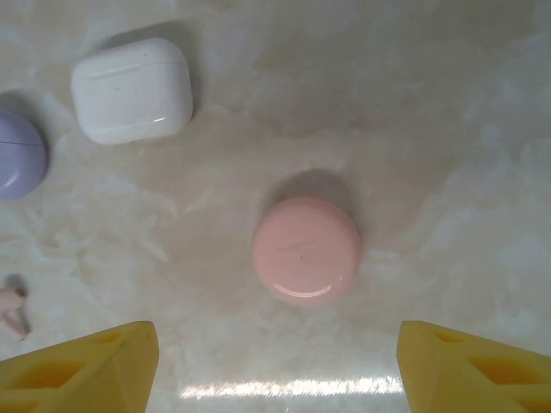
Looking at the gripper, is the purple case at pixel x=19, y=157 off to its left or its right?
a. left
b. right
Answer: a
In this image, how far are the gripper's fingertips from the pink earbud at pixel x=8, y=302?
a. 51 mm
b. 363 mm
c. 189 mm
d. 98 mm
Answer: c
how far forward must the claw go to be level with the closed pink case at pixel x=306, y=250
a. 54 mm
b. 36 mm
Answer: a
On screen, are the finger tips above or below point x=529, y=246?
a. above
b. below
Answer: b
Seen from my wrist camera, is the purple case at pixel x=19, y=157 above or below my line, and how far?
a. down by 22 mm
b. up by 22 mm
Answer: b
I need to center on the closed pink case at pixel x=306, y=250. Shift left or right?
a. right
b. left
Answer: a
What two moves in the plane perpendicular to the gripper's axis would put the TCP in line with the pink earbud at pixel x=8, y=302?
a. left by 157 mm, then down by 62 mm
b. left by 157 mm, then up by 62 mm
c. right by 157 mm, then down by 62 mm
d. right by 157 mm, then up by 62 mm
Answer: a
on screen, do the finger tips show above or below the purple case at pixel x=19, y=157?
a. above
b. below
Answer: b
